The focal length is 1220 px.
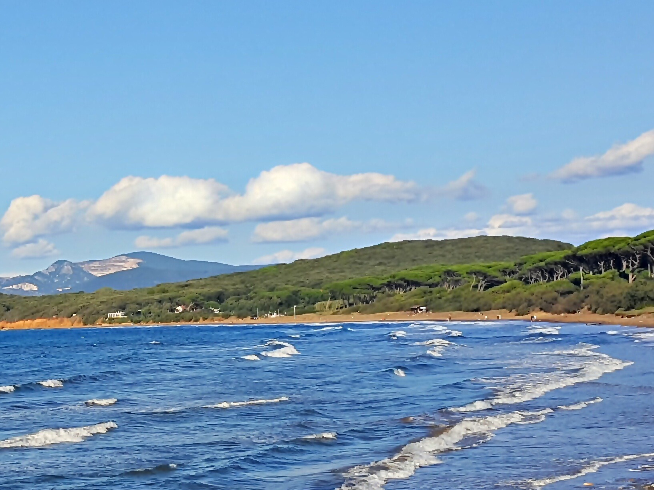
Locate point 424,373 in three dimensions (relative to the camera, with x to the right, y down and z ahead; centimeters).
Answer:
(497, 696, 6676)

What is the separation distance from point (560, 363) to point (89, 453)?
1642 inches

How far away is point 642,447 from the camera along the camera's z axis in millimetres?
34499

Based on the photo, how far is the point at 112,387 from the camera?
207ft

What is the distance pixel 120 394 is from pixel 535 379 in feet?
64.5

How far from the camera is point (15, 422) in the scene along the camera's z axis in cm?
4342

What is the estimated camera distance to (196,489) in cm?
2789

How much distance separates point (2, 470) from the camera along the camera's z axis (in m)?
30.4

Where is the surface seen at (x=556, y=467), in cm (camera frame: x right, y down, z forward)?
(550, 556, 3128)

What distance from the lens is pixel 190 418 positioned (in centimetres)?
4448

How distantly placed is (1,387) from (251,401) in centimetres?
1694

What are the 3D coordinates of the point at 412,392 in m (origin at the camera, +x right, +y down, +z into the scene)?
(3.64, 6.62, 55.41)

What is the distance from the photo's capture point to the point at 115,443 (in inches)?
1437

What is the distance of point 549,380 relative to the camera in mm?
59584

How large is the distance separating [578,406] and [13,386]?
1153 inches

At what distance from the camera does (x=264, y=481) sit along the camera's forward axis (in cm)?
2921
